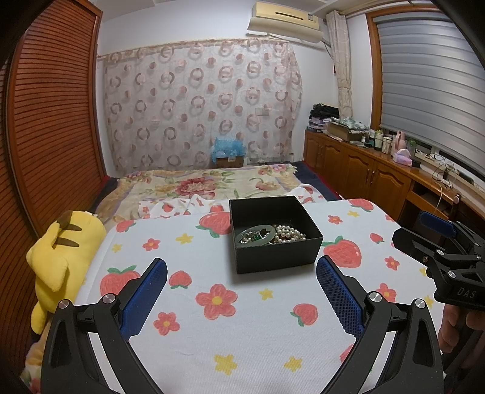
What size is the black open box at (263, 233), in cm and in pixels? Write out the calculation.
Physical size ~ 14.7 cm
Opposite edges: (232, 237), (318, 228)
Apparent size = sqrt((318 - 232)**2 + (237 - 228)**2) = 86 px
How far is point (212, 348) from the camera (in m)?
0.17
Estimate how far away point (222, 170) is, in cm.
139.8
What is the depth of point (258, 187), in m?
1.19
